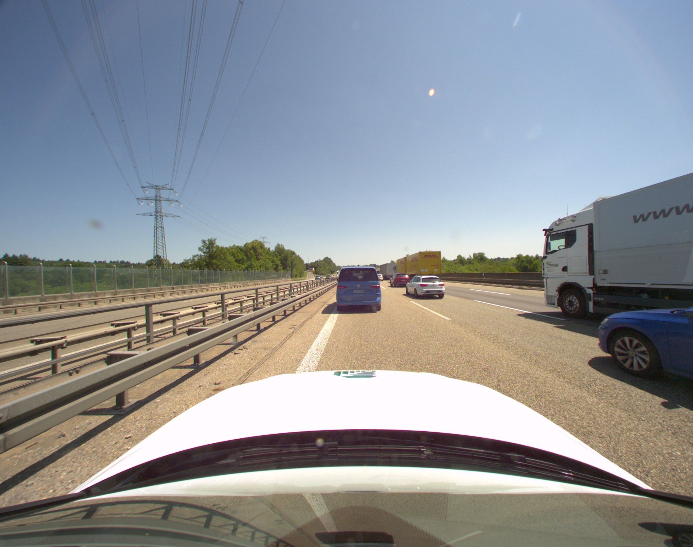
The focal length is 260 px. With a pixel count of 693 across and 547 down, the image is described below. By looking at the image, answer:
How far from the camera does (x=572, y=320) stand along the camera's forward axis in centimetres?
809

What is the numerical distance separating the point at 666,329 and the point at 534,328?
3.74 m

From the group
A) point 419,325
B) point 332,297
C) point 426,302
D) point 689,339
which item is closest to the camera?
point 689,339

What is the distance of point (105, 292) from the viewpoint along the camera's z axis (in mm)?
24906

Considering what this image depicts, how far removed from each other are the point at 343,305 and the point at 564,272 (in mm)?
7944

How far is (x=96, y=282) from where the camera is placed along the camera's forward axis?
2406 centimetres

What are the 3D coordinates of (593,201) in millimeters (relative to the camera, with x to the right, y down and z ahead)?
(7214, -2067, 7730)

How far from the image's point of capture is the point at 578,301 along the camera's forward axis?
8466 millimetres

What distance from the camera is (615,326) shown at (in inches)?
160

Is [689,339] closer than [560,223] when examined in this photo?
Yes

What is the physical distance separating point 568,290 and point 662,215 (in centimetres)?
329

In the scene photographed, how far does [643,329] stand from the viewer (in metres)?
3.62

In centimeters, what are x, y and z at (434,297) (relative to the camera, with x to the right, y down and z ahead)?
(513, 158, 1605)

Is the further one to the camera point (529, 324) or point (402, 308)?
point (402, 308)

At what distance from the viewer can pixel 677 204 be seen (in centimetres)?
573

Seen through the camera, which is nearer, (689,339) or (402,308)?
(689,339)

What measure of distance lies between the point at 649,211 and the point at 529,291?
48.0 ft

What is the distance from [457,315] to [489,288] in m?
16.8

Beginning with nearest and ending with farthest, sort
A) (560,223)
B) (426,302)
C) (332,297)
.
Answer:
1. (560,223)
2. (426,302)
3. (332,297)

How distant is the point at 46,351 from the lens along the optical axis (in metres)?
4.28

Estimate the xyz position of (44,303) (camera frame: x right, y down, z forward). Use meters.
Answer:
(-22.47, 2.28, 18.98)

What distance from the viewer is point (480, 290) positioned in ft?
71.5

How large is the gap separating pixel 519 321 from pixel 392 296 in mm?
9376
